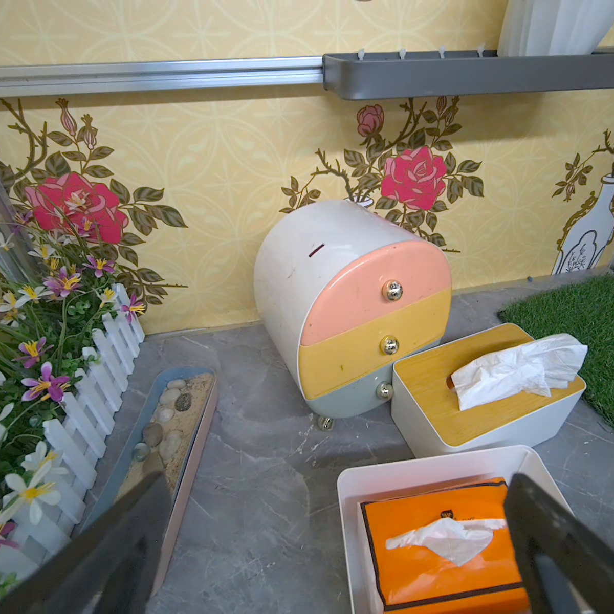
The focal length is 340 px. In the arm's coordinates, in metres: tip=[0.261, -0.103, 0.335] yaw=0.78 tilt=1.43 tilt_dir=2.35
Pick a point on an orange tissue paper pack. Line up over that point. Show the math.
Orange tissue paper pack: pixel (439, 543)
Where the gripper would land: below the picture
Offset right in the picture ≈ 0.093 m
Offset up in the picture ≈ 0.078 m
Picture right, in the arm's axes = (cos(yaw), sin(yaw)) = (cos(0.78), sin(0.78)) = (0.711, 0.703)
Picture up, in the arm's axes = (-sin(yaw), cos(yaw)) = (-0.703, 0.711)
Move = offset right · picture right + offset up · picture up = 0.093 · (0.711, 0.703) + 0.078 · (-0.703, 0.711) = (0.011, 0.121) m
Target = tip + move = (0.261, -0.103) + (0.011, 0.121) = (0.272, 0.018) m
Length of the move = √(0.011² + 0.121²) = 0.121 m
Lined up already (within 0.02 m)? 0.121 ≥ 0.02, so no
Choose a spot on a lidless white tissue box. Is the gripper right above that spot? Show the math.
Lidless white tissue box: pixel (348, 479)
Where the gripper would land: below the picture
Offset right in the picture ≈ 0.017 m
Offset up in the picture ≈ 0.134 m
Picture right, in the arm's axes = (cos(yaw), sin(yaw)) = (cos(0.78), sin(0.78)) = (0.711, 0.703)
Picture up, in the arm's axes = (-sin(yaw), cos(yaw)) = (-0.703, 0.711)
Move = offset right · picture right + offset up · picture up = 0.017 · (0.711, 0.703) + 0.134 · (-0.703, 0.711) = (-0.082, 0.107) m
Target = tip + move = (0.261, -0.103) + (-0.082, 0.107) = (0.179, 0.004) m
Length of the move = √((-0.082)² + 0.107²) = 0.135 m
Lined up (within 0.02 m)? 0.135 ≥ 0.02, so no
